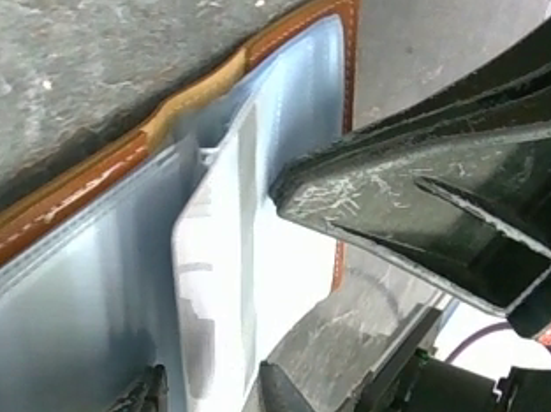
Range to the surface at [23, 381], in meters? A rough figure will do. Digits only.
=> 0.11
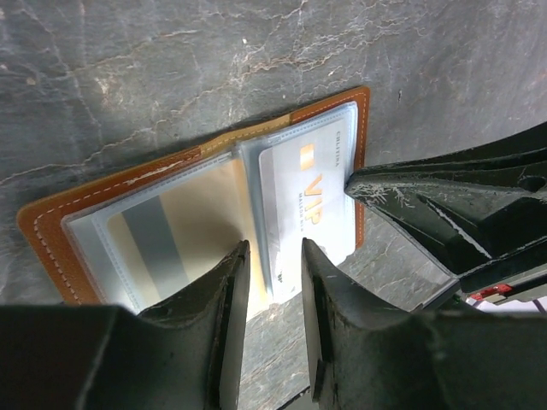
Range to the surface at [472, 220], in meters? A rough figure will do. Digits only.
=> 0.17
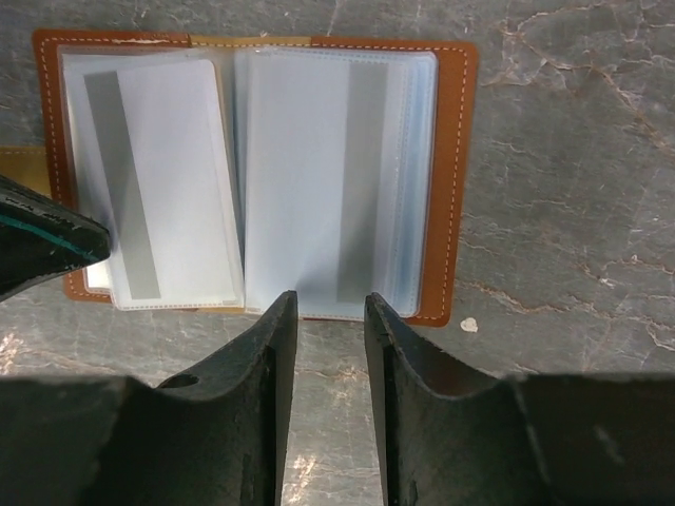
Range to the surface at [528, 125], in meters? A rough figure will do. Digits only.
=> 0.15
